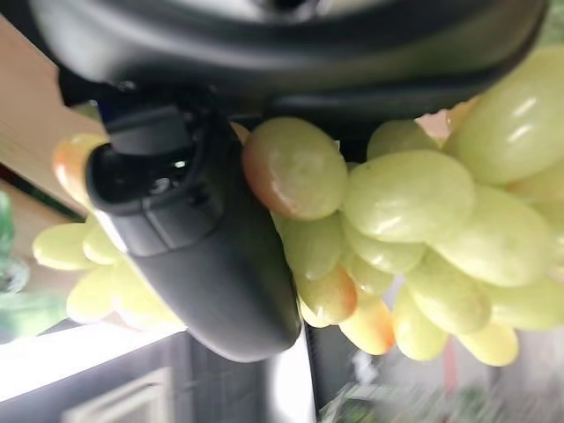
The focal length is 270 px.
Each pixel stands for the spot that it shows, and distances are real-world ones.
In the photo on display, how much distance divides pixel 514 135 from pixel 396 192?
0.030 metres

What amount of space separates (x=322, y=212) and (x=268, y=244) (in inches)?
0.80

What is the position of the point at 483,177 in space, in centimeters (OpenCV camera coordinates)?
(5.4, -1.1, 7.1)

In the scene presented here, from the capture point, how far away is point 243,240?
2.70 inches

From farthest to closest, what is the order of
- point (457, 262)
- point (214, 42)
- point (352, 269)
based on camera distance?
point (352, 269) → point (457, 262) → point (214, 42)

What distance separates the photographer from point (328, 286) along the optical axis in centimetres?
9.6

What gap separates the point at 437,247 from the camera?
0.237 feet

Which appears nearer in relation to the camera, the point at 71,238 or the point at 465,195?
the point at 465,195

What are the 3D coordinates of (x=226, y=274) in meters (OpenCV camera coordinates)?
(-0.014, 0.015, 0.070)

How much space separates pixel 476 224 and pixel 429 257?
0.019m

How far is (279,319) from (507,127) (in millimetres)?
82

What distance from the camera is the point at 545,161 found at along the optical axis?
0.064 m

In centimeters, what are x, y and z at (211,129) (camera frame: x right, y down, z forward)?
(-1.5, -1.9, 5.7)

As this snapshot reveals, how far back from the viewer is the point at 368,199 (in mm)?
66

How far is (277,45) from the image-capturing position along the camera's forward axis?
1.81 inches

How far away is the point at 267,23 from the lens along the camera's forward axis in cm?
4.3

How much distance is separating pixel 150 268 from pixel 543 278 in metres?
0.101

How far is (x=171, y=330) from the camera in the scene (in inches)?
4.04

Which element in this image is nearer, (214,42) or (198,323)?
(214,42)

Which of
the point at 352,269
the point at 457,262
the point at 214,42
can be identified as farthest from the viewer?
the point at 352,269

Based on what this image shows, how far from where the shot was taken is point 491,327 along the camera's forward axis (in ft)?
0.357
